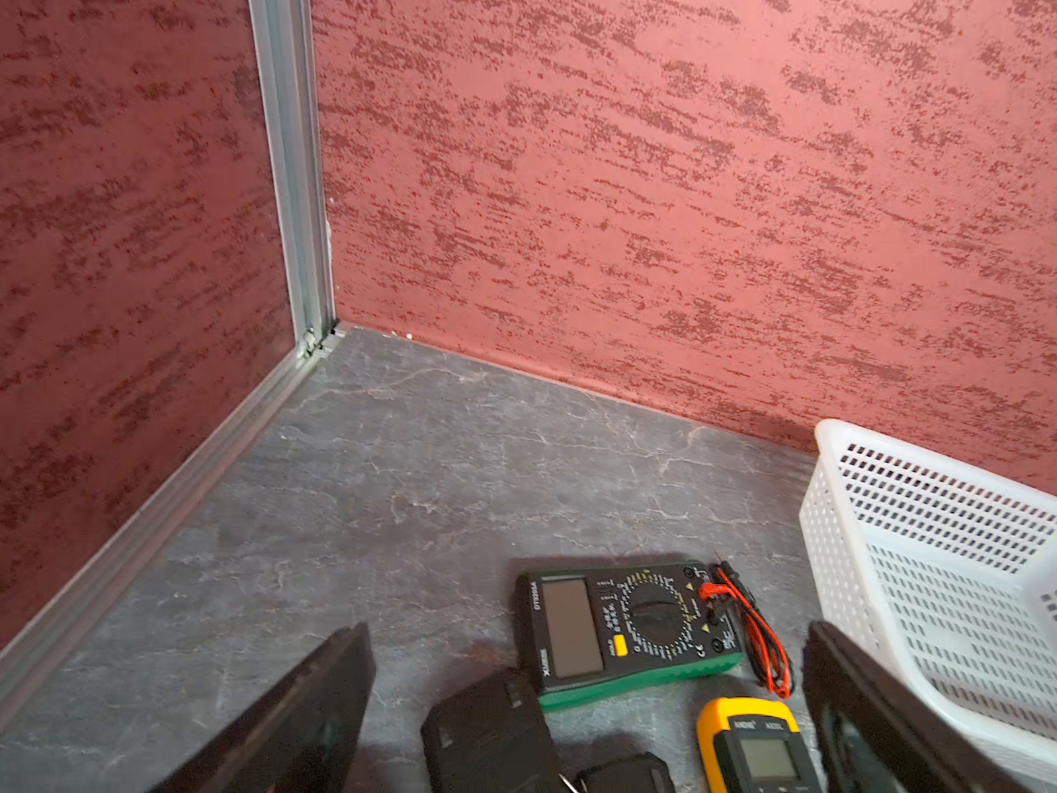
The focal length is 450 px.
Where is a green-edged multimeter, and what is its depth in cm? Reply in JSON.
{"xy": [616, 630], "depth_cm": 32.5}
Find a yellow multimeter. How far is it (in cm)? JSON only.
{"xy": [753, 748], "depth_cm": 28.6}
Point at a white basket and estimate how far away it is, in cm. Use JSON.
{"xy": [995, 594], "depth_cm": 49.4}
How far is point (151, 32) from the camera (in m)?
0.283
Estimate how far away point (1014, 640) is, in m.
0.453
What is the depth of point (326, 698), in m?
0.080
